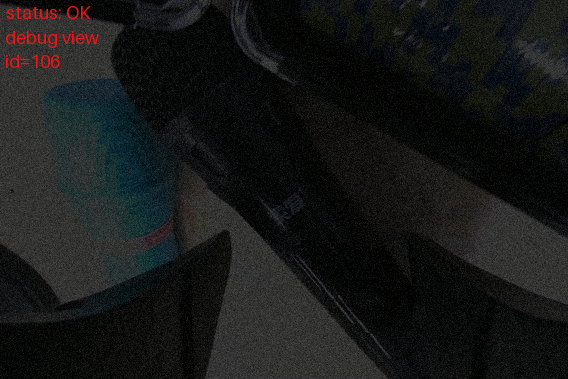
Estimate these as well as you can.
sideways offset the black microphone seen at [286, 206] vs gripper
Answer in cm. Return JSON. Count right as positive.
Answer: {"right_cm": -1.0}
